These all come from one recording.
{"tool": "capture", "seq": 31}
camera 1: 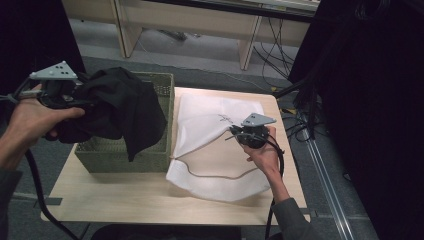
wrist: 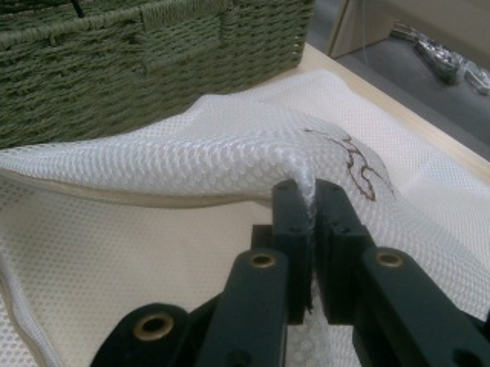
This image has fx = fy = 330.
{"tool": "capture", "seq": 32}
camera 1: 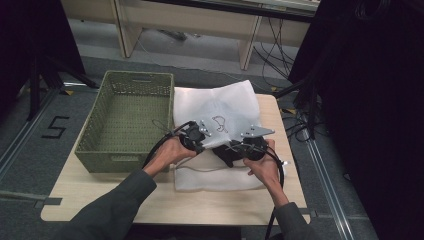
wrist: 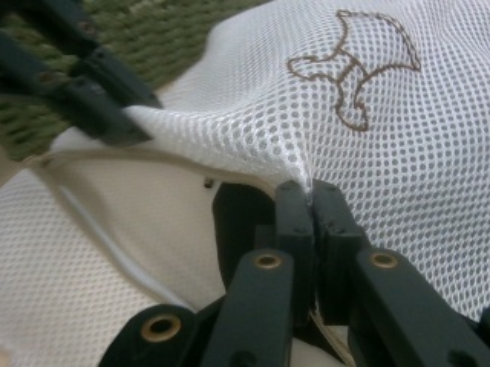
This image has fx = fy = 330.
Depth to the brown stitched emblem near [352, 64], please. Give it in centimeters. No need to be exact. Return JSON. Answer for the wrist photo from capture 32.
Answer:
{"result_cm": 13}
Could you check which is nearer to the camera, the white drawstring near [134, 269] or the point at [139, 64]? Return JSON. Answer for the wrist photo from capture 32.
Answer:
{"result": "white drawstring near [134, 269]"}
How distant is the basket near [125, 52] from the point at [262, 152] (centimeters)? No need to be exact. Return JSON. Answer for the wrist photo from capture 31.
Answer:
{"result_cm": 19}
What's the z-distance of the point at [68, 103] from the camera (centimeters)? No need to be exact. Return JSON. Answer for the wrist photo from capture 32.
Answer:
{"result_cm": 15}
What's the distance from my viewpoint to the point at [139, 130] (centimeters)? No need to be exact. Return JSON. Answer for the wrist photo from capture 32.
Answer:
{"result_cm": 15}
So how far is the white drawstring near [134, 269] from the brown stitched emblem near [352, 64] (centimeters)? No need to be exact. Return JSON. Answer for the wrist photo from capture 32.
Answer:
{"result_cm": 17}
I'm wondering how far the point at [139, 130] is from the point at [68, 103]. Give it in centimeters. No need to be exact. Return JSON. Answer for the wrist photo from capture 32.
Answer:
{"result_cm": 3}
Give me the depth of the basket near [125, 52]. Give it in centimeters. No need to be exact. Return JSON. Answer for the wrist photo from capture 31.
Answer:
{"result_cm": 26}
